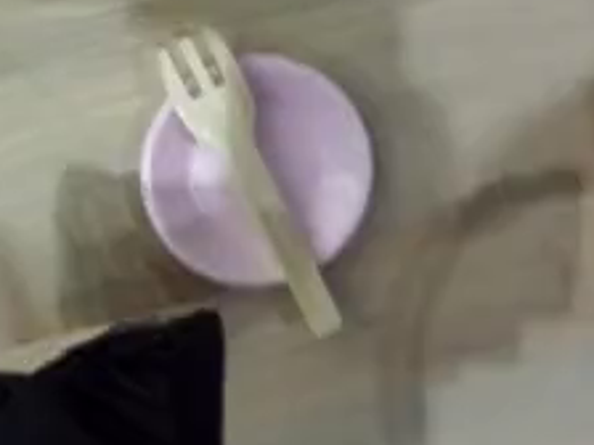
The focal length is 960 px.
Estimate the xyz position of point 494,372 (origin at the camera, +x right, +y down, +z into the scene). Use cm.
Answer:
(7.4, 5.7, 36.7)

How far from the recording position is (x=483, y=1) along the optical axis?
0.344m

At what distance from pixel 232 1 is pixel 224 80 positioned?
31 millimetres

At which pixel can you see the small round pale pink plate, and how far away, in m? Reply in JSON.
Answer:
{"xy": [322, 152], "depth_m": 0.336}

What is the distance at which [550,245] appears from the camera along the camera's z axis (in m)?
0.363

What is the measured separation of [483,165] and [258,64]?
0.091 m

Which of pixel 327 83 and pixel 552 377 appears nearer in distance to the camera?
pixel 327 83

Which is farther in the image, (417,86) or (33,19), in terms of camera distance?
(417,86)

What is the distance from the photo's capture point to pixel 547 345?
0.369 metres

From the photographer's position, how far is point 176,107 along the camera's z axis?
322 millimetres

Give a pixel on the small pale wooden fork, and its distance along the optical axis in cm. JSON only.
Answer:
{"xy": [250, 173], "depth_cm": 32.7}

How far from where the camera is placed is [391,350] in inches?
14.16

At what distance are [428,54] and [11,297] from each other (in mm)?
169

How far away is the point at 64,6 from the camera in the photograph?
1.054 ft

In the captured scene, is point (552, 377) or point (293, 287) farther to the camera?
point (552, 377)

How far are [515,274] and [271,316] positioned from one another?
0.301 ft

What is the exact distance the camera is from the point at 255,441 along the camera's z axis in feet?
1.170

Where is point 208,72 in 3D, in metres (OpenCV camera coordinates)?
(-0.029, -0.049, 0.319)

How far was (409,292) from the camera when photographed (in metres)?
0.357
